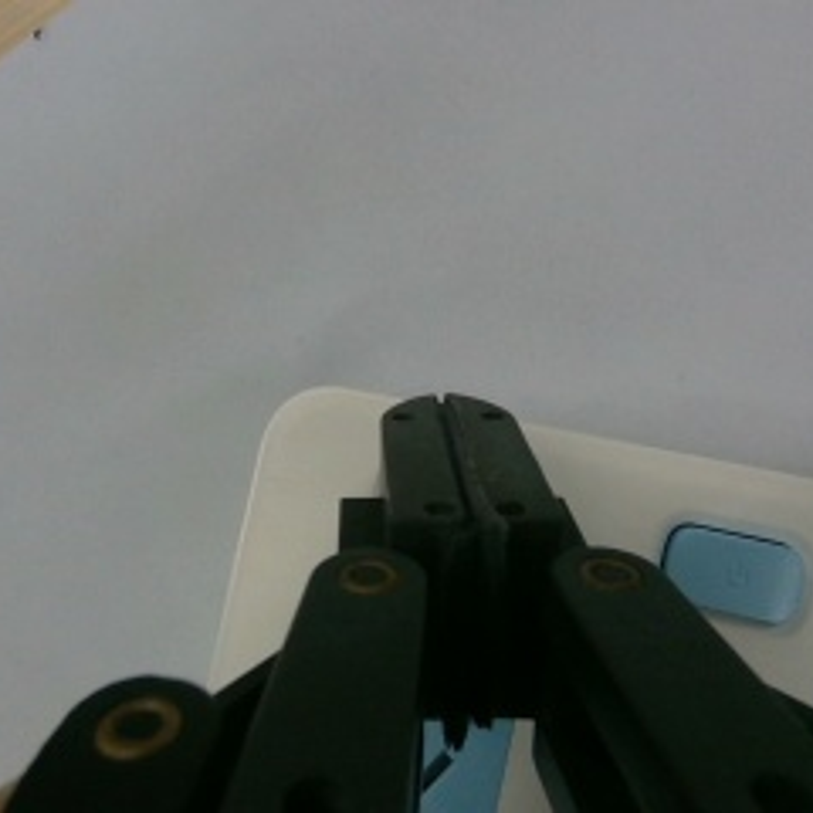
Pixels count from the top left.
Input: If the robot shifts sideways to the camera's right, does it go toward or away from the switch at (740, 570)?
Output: Toward.
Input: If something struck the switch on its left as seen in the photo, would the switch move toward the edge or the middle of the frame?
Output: The edge.
